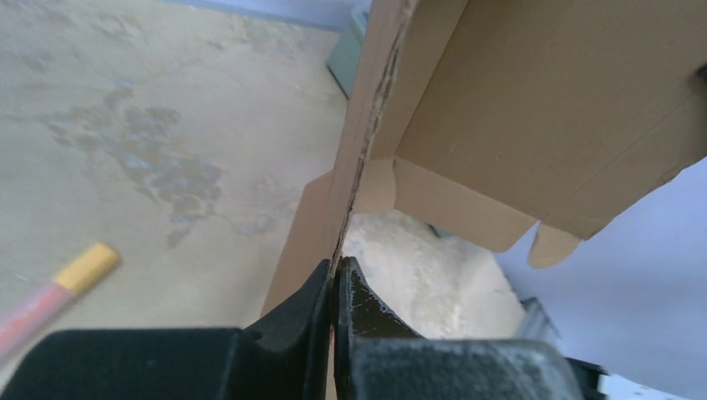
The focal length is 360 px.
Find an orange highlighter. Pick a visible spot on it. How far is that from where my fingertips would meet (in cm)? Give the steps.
Where the fingertips would meet: pixel (339, 262), depth ≈ 14.8 cm
Orange highlighter: pixel (97, 262), depth ≈ 29.5 cm
Forward = object depth − fingertip depth = 29.5 − 14.8 = 14.7 cm
Right of the fingertips ≈ -21.0 cm
Down from the fingertips ≈ 2.5 cm
Total distance = √(forward² + right² + down²) = √(14.7² + (-21.0)² + 2.5²) = 25.8 cm
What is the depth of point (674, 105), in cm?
27.7
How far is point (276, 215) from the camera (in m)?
0.45
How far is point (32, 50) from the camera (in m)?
0.35
